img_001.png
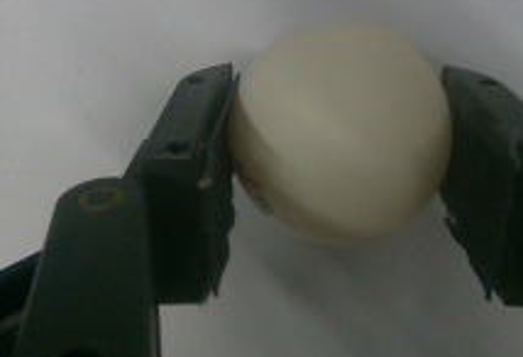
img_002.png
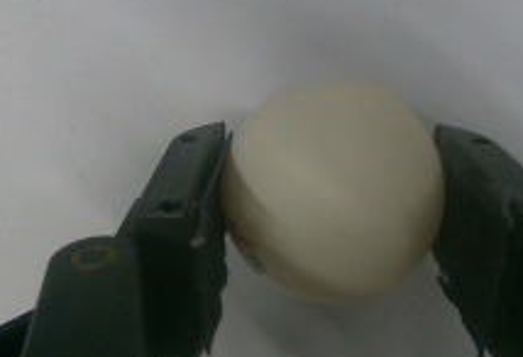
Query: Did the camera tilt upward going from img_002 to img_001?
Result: no
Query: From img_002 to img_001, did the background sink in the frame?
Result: no
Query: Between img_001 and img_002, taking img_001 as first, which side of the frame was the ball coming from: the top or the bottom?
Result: the top
